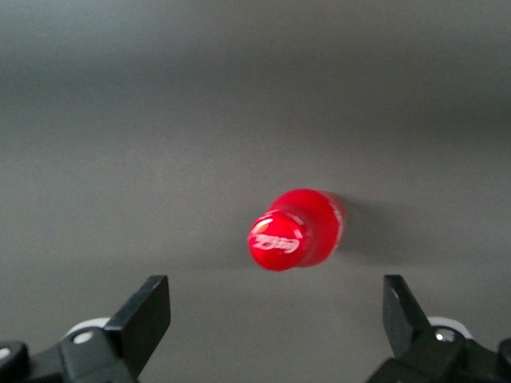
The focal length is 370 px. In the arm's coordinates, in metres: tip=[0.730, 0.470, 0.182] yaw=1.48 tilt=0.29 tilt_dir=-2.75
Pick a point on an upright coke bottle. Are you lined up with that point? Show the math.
Upright coke bottle: pixel (296, 229)
Going straight down, the gripper lands at: (280, 274)
Gap right in the picture ≈ 0.009 m
Gap up in the picture ≈ 0.022 m
Picture right, in the arm's axes = (cos(yaw), sin(yaw)) = (cos(1.48), sin(1.48)) = (0.091, 0.996)
Picture up, in the arm's axes = (-sin(yaw), cos(yaw)) = (-0.996, 0.091)
Move = gap right × picture right + gap up × picture up = 0.009 × (0.091, 0.996) + 0.022 × (-0.996, 0.091) = (-0.021, 0.011) m
Target = tip + move = (0.730, 0.470) + (-0.021, 0.011) = (0.709, 0.481) m
Distance to move = √((-0.021)² + 0.011²) = 0.024 m
Lined up (within 0.02 m)? 0.024 ≥ 0.02, so no
